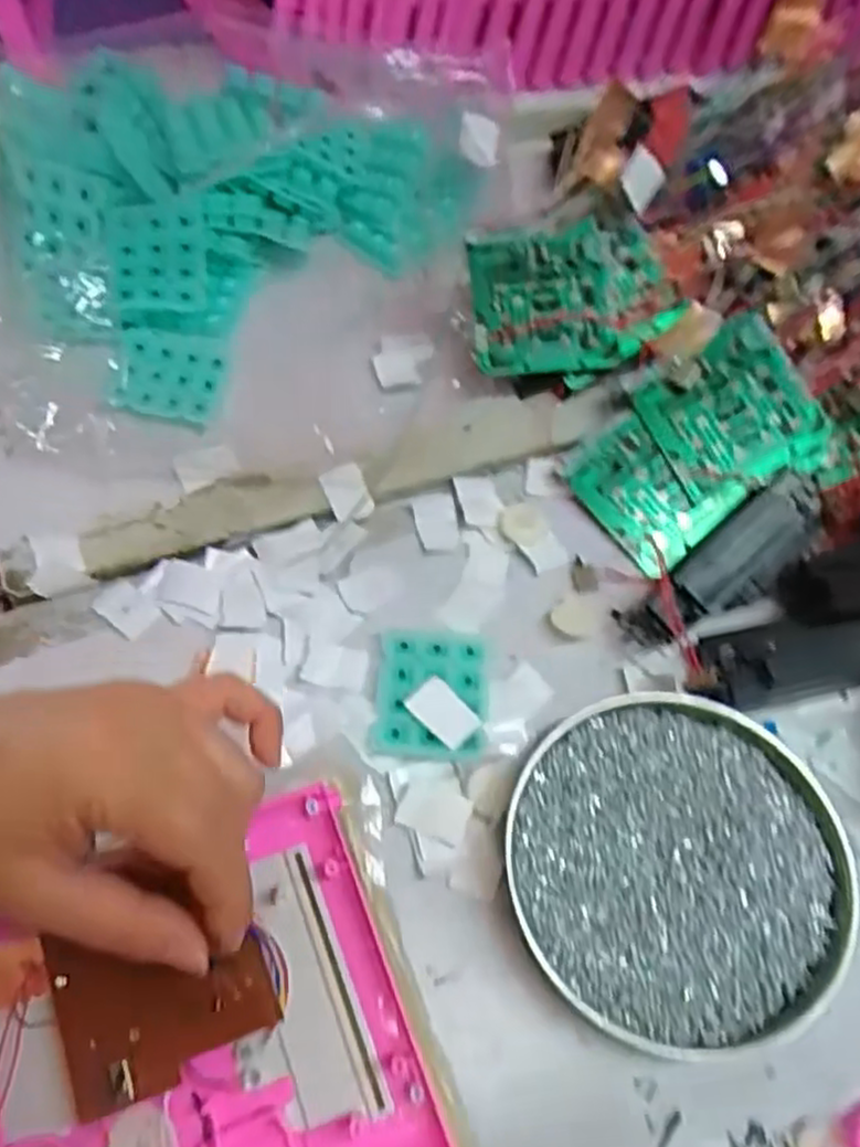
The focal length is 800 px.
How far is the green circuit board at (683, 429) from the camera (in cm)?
39.0
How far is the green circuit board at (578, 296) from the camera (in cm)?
39.9
